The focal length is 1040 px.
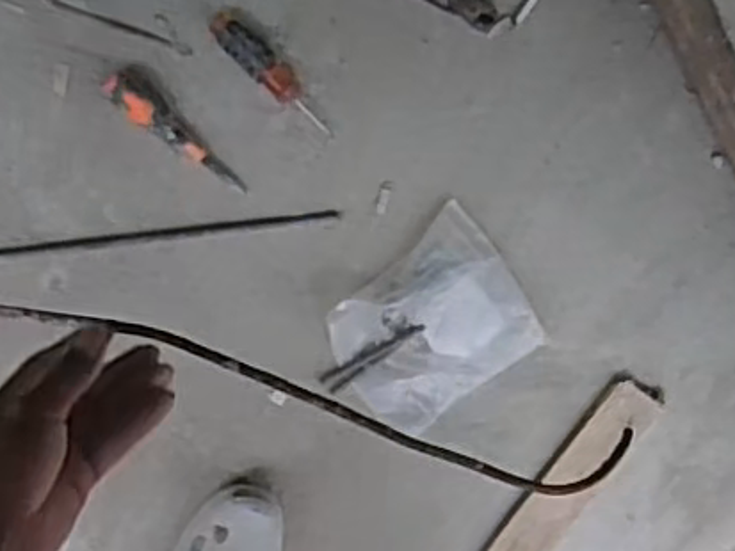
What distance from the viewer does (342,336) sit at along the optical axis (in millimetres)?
1034

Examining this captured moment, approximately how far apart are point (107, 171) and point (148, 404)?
1.552 feet

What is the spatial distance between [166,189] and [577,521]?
53.8cm

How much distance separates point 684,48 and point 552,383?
14.23 inches

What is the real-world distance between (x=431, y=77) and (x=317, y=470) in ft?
1.347

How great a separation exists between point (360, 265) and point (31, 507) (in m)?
0.576

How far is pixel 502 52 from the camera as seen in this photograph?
3.400 ft

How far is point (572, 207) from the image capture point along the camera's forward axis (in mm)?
1068

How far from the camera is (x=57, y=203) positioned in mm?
1008

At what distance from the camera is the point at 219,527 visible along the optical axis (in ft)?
3.260

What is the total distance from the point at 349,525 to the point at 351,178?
13.92 inches

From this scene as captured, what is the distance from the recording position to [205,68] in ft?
3.245

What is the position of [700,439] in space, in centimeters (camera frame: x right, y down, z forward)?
(35.3, 17.4, 108.9)

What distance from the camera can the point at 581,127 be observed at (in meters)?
1.056

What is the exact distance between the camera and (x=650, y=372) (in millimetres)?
1082

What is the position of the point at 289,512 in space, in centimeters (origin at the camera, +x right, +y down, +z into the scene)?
(-7.9, 24.1, 105.7)

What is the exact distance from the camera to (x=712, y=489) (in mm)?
1096

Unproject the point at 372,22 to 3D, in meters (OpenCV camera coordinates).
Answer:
(0.005, -0.249, 1.022)
